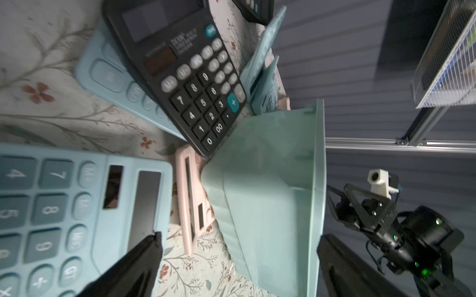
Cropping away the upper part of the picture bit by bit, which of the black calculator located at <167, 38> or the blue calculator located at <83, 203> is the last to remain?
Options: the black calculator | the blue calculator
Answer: the blue calculator
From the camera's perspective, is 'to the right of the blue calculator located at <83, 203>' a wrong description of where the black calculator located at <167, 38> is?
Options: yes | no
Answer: no
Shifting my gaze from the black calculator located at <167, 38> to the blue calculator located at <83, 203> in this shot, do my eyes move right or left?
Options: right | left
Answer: left
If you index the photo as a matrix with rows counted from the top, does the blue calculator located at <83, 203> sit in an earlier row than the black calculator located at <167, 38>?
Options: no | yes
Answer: no
